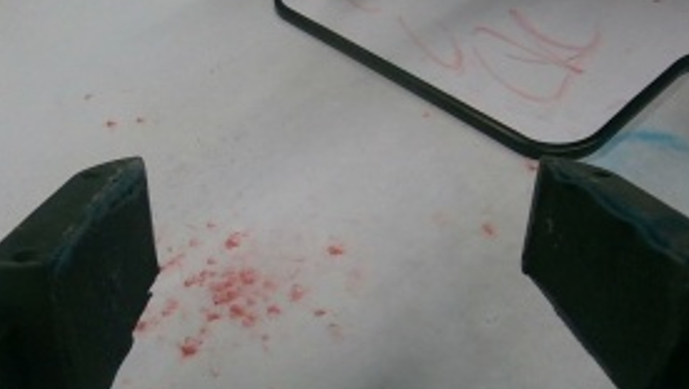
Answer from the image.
Input: From pixel (66, 3), how far is pixel (380, 180), in centimeters? Leave out the unit.
Output: 20.6
Input: Depth reading at pixel (66, 3), in centimeters? Leave out the unit.
Output: 27.6
Input: Need to know if pixel (53, 33) is further from the camera than pixel (380, 180). (Y/N)
Output: Y.
Input: Camera-to-pixel (353, 120) range, in centimeters? Leave out the unit.
Output: 19.9
Input: What's the length of the vector from pixel (508, 225) to pixel (353, 120), in centimeters? Leave out the unit.
Output: 6.8
Input: Tell me the distance from the camera to pixel (183, 63). Measure in centimeters. Leave out the unit.
Output: 23.2
Input: What's the distance between pixel (183, 63) and pixel (657, 130), in centimeters? Leave out the unit.
Output: 18.1
Input: I'm checking: pixel (508, 225) further than 33 cm from the camera? (Y/N)
Output: N.
